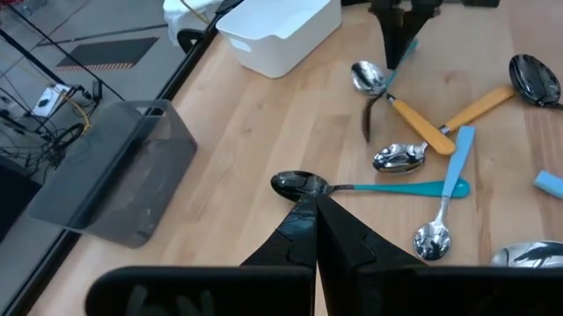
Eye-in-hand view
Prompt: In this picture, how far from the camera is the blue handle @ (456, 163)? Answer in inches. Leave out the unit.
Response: 11

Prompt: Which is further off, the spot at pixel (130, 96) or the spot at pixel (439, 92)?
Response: spot at pixel (130, 96)

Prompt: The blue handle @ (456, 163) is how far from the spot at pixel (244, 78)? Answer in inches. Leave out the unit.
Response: 14

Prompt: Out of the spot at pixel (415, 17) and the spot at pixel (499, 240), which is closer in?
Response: spot at pixel (499, 240)

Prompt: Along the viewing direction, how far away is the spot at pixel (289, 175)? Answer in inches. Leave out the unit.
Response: 13

